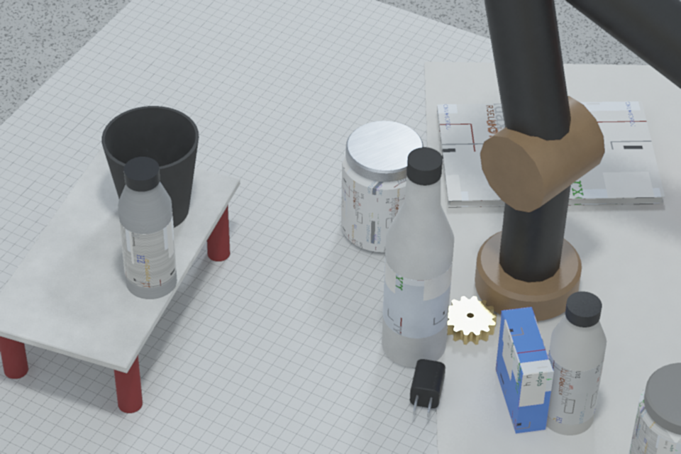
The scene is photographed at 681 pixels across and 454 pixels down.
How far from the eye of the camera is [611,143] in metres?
1.858

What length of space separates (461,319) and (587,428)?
16.1cm

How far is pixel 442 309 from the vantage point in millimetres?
1607

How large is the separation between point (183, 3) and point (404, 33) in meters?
0.256

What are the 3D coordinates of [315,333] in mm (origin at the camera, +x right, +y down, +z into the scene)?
(-24, 100, 1679)

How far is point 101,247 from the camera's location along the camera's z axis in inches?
64.62

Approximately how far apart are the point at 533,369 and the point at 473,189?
31.0cm

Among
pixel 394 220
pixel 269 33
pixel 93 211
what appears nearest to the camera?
pixel 394 220

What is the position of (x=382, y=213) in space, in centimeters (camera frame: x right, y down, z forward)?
(4.0, -1.3, 171.2)

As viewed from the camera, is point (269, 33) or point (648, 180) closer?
point (648, 180)

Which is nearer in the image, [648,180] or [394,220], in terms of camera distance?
[394,220]

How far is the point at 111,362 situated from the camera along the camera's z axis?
154.1cm

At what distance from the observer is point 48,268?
1621mm

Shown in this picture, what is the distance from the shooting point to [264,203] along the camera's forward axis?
1.805 m

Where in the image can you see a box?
(523, 370)

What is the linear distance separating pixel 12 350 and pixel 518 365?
452 mm

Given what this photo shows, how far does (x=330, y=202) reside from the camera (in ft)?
5.930

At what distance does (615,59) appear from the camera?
11.284 feet
